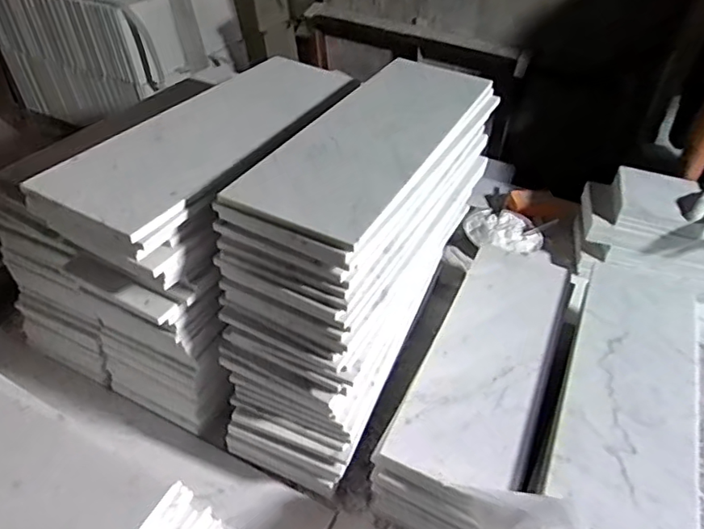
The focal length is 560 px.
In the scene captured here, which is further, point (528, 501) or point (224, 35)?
point (224, 35)

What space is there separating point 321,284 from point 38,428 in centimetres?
29.1

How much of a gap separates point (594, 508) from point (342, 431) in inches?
10.78

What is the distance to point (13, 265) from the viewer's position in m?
0.758

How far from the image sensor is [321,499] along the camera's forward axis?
2.337 ft

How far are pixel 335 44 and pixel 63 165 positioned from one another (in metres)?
1.750

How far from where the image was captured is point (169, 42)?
2546mm

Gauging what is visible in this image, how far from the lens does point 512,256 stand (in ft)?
2.983

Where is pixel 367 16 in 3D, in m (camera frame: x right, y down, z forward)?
(0.058, -0.918, 2.050)

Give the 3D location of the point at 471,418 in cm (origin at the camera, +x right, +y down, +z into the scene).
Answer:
(14.7, 19.0, 68.9)

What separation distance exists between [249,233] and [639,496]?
1.644ft

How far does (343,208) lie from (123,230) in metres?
0.208

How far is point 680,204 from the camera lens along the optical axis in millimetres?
950

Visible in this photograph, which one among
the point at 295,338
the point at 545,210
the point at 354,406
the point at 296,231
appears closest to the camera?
the point at 296,231

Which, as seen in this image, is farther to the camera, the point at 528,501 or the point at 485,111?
the point at 485,111

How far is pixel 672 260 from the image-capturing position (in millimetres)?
955

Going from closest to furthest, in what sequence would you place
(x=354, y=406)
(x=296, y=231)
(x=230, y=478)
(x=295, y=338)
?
(x=296, y=231) → (x=295, y=338) → (x=354, y=406) → (x=230, y=478)

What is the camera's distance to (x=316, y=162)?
60.7 centimetres

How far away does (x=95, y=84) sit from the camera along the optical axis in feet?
8.030

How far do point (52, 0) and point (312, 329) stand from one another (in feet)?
7.976

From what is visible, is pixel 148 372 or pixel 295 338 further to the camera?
pixel 148 372

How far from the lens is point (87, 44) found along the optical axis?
2354 mm

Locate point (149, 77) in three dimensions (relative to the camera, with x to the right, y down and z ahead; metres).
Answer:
(-0.860, -0.793, 2.344)
